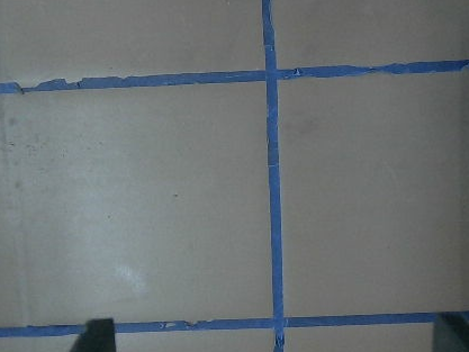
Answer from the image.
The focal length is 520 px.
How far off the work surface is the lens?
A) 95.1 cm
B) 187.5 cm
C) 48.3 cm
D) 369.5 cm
C
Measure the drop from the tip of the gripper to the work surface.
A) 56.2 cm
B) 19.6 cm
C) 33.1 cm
C
